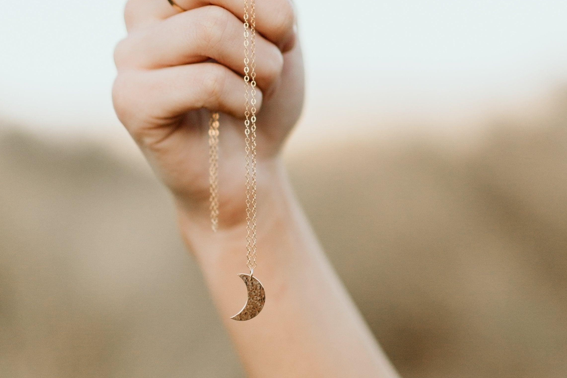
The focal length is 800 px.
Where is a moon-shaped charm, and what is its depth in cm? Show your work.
Pixel: (251, 298)
Opposite edges: (247, 320), (252, 275)
Span in the image = sqrt((252 - 247)**2 + (320 - 275)**2) = 45 px
Physical span ~ 1.5 cm
Distance = focal length * physical span / span in the image = 800 * 1.5 / 45 = 26.7 cm
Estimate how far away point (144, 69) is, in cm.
27.0
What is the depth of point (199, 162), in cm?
30.3
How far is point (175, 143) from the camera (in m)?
0.29
